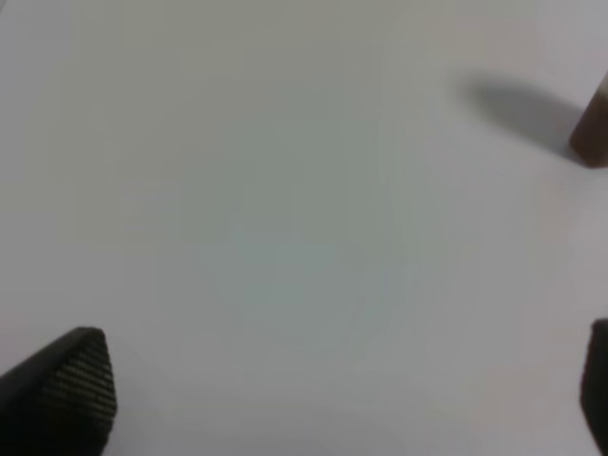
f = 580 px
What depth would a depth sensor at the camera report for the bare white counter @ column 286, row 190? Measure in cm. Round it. roughly 40 centimetres
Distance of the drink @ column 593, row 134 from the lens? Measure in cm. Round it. roughly 41 centimetres
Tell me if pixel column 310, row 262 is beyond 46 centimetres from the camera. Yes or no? no
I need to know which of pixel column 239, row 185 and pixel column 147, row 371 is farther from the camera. pixel column 239, row 185
